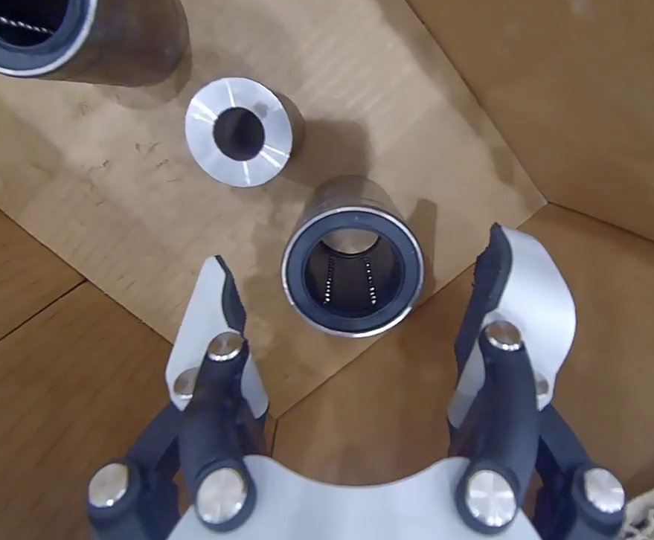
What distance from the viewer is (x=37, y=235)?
194mm

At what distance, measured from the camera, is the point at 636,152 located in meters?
0.09

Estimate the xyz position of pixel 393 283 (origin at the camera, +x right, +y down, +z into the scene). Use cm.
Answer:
(2.4, 0.5, 13.4)

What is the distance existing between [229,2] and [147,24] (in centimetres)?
4.8

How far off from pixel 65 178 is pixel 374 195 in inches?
6.05

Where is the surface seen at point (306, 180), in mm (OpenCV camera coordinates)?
(-12, -45, 181)

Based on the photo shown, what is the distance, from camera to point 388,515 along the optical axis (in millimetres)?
57

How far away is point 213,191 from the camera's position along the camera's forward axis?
0.605 feet

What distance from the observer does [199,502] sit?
6.0cm

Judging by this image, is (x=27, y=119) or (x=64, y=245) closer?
(x=27, y=119)

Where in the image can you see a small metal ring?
[242, 130]

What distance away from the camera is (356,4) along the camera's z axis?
0.15m

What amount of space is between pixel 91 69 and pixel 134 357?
0.451 feet

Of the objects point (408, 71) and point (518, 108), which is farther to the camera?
point (408, 71)

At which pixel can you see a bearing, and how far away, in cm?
[353,280], 16.1 cm

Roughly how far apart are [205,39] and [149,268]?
118 mm

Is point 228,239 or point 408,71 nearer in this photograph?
point 408,71

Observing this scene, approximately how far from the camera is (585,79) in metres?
0.09

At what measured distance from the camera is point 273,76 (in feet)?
0.53
